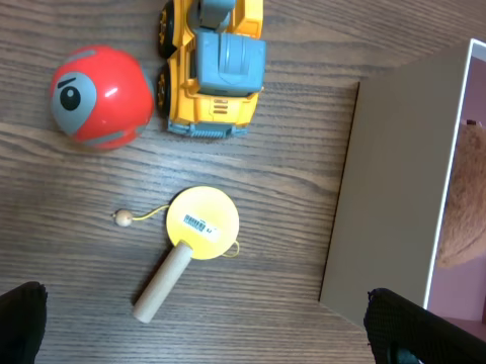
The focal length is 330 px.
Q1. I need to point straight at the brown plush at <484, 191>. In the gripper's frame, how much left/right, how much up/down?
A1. 0.174 m right; 0.022 m down

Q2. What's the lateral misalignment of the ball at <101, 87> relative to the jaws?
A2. 0.054 m left

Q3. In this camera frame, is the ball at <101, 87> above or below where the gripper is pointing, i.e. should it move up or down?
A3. up

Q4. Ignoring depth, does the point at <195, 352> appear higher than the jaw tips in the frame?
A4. no

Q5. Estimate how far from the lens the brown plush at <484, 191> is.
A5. around 0.204 m

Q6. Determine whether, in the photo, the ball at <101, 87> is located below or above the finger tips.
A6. above

